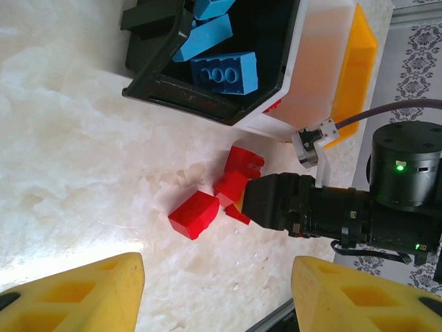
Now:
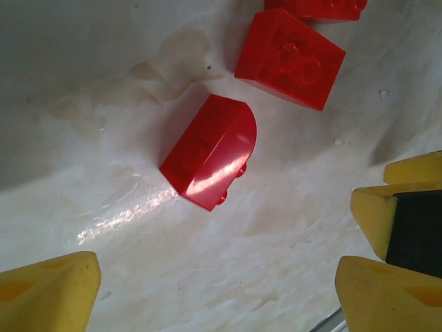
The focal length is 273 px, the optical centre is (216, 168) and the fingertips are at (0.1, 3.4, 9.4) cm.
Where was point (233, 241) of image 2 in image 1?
[179, 271]
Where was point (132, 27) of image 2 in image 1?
[184, 156]
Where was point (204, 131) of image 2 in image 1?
[196, 204]
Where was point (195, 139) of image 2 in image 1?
[190, 207]
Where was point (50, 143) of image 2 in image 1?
[139, 189]
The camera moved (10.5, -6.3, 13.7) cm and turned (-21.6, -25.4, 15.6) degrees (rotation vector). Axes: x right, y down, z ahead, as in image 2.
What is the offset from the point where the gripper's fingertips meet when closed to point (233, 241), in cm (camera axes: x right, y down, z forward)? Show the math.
In image 1: (179, 271)
Lens distortion: small
With the camera's turn undone = (179, 271) rotated by (21.6, 25.4, -15.6) degrees = (317, 155)
Shift in y = 155 - 241 = -86 px
Pixels from centre = 155 - 168 = -13 px
Depth = (focal length * move down - pixels from centre * move ahead) / shift = (273 * (-6.3) - (-13) * 13.7) / (-86) = (-1719.9 - (-178.1)) / (-86) = -1541.8 / (-86) = 17.9 cm
Right of the camera = (x - centre x) * depth / focal length = (233 - 216) * 17.9 / 273 = 1.1 cm
Down from the camera = (y - centre y) * depth / focal length = (241 - 168) * 17.9 / 273 = 4.8 cm
Offset = (right, down, depth) - fingertips = (1.1, 4.8, 17.9) - (0.1, 3.4, 9.4) = (1.0, 1.4, 8.5) cm
Would closing now pinch that exact spot? no
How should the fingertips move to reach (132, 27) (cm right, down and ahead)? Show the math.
In image 1: (184, 156)
Lens distortion: small
With the camera's turn undone = (184, 156) rotated by (21.6, 25.4, -15.6) degrees = (293, 35)
Shift in x = 293 - 132 = 161 px
Pixels from centre = 293 - 216 = 77 px
Depth = (focal length * move right - pixels from centre * move ahead) / shift = (273 * 10.5 - 77 * 13.7) / 161 = (2866.5 - 1054.9) / 161 = 1811.6 / 161 = 11.3 cm
Right of the camera = (x - centre x) * depth / focal length = (132 - 216) * 11.3 / 273 = -3.5 cm
Down from the camera = (y - centre y) * depth / focal length = (27 - 168) * 11.3 / 273 = -5.8 cm
Offset = (right, down, depth) - fingertips = (-3.5, -5.8, 11.3) - (0.1, 3.4, 9.4) = (-3.6, -9.2, 1.9) cm
Would closing now pinch that exact spot? no
